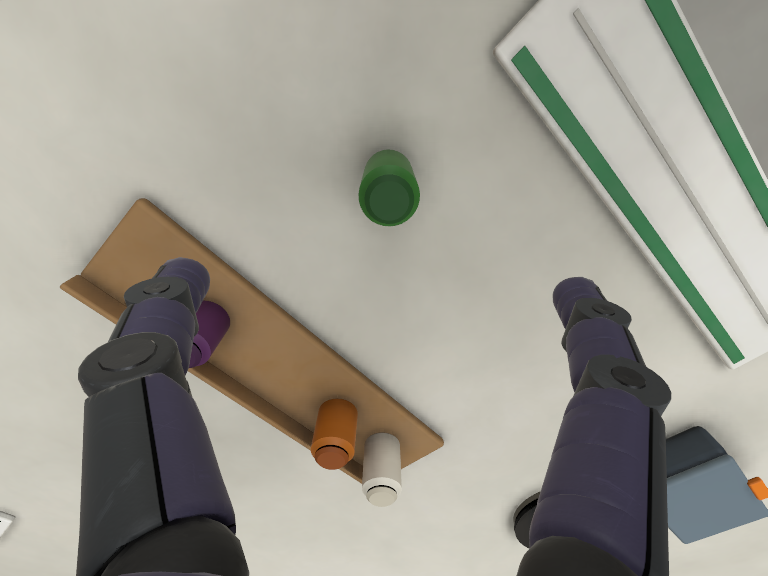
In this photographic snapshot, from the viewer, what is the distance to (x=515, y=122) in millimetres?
326

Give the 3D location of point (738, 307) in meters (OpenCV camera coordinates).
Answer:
(0.411, 0.023, 0.409)

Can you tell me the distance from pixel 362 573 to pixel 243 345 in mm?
631

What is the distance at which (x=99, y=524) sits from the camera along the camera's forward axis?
5.1 centimetres

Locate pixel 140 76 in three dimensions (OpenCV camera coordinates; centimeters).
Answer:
(-21.3, -18.5, 30.9)

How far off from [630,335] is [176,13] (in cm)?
38.6

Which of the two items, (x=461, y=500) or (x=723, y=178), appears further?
(x=461, y=500)

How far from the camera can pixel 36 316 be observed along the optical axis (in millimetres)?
432

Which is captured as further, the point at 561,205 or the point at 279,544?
the point at 279,544

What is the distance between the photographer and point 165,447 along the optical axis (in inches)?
2.40

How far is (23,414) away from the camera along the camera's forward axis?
0.515 metres

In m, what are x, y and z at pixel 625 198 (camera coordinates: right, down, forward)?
(0.237, -0.088, 0.346)

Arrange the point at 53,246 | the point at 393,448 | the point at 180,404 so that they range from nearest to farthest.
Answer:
the point at 180,404
the point at 53,246
the point at 393,448

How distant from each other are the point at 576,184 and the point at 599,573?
37.4 cm

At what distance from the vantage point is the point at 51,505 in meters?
0.628

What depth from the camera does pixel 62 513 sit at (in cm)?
64.0

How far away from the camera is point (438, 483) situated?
1.947 feet

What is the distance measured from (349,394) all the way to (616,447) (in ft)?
1.418

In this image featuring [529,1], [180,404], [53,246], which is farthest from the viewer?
[53,246]

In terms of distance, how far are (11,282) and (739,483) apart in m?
0.969

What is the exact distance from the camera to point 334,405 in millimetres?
463

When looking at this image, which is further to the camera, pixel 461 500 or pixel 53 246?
pixel 461 500

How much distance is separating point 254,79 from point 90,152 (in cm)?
17.9
